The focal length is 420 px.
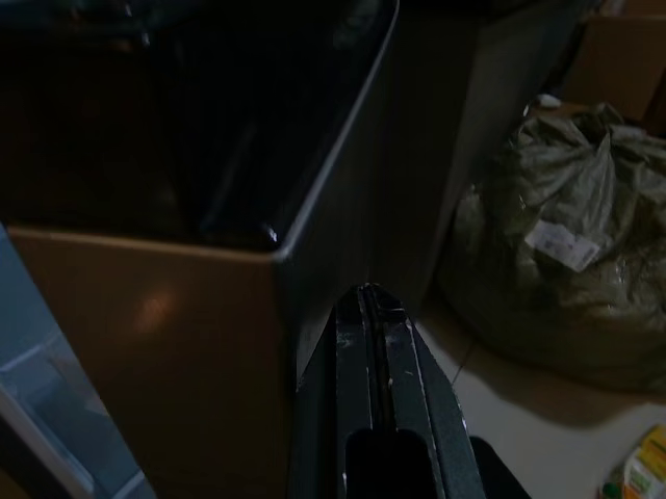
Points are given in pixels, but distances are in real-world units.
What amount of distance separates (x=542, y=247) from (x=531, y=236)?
34 millimetres

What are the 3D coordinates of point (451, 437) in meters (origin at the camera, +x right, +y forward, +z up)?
(0.018, 0.065, -0.029)

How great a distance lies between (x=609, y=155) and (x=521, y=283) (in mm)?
354

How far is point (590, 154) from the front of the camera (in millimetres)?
945

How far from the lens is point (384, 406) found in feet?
0.220

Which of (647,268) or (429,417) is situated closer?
(429,417)

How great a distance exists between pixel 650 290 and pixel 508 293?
26.8cm

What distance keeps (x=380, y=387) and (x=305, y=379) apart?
1.5cm

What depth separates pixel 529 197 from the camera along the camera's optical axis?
0.919 metres

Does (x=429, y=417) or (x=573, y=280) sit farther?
(x=573, y=280)

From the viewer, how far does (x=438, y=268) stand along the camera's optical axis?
3.567 ft

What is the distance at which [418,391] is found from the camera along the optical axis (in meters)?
0.070

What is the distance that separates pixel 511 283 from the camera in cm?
92.8

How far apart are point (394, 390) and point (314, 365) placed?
0.054 feet

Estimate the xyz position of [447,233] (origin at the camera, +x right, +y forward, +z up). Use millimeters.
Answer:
(283, 1041, 42)

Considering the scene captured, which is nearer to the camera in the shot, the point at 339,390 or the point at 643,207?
the point at 339,390

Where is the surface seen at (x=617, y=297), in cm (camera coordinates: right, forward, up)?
(57.2, 83.4, -9.7)

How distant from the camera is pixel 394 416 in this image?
66 mm

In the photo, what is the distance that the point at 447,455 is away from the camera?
0.062 meters

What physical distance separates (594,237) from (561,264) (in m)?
0.086

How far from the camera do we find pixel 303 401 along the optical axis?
71 millimetres
